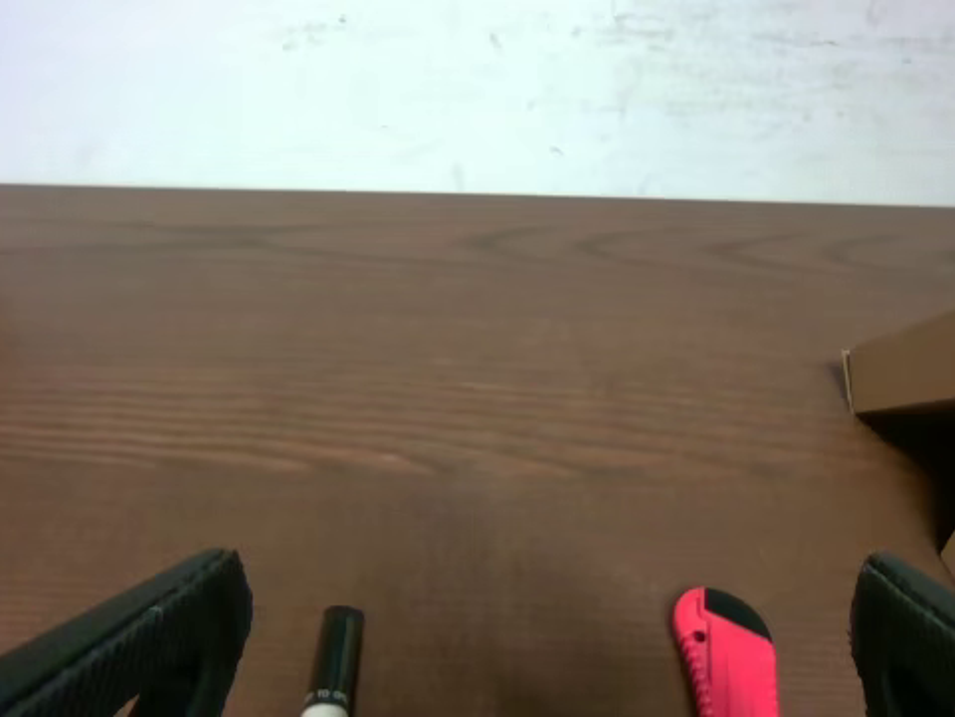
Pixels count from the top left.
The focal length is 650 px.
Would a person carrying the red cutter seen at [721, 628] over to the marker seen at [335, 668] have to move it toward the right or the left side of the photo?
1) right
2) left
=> 2
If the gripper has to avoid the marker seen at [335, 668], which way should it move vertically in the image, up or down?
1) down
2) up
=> 2
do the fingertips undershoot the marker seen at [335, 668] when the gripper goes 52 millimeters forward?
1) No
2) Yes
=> 2
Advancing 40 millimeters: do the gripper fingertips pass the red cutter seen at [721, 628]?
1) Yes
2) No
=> 2
